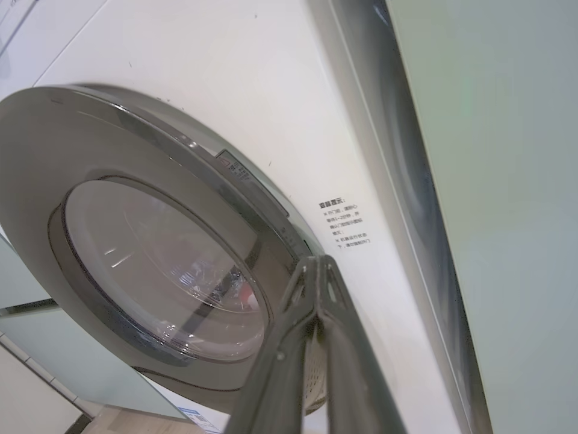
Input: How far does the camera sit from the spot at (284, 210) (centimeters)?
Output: 22.6 cm.
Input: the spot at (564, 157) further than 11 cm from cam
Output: Yep.
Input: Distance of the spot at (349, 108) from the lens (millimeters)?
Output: 187 mm.
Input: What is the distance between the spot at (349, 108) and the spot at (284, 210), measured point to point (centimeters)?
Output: 8.7 cm.
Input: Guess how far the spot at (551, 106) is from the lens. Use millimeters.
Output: 152 mm.
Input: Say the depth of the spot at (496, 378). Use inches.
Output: 10.9 in.
